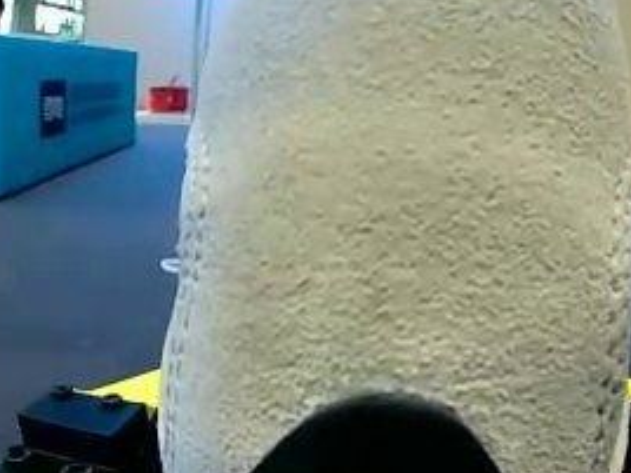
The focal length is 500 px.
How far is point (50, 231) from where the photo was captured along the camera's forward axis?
31.4cm

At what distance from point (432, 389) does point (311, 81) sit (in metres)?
0.040

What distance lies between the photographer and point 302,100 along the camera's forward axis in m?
0.060

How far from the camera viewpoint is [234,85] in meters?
0.065

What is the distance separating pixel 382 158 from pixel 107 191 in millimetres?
423

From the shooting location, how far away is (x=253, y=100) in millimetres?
63

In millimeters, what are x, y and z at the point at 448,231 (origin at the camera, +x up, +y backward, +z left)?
(0, -55, -15)

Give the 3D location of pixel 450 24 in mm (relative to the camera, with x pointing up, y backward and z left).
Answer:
(26, -56, -17)

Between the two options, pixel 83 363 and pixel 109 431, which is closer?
pixel 109 431

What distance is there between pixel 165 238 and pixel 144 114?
1.722 metres

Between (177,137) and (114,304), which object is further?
(177,137)

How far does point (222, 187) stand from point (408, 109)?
0.026 meters

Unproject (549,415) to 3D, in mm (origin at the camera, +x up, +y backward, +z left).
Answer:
(-23, -53, -27)

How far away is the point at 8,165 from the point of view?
1.257ft

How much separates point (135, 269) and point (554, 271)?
251mm

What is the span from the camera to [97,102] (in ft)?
1.845

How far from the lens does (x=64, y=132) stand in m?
0.484

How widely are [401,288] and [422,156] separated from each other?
0.015 meters

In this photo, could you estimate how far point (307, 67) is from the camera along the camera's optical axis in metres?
0.060

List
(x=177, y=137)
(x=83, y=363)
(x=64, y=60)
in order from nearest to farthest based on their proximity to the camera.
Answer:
(x=83, y=363) → (x=64, y=60) → (x=177, y=137)

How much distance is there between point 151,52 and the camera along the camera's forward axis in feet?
7.176

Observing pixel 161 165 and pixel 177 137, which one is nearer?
pixel 161 165

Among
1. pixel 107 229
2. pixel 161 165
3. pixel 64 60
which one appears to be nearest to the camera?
pixel 107 229
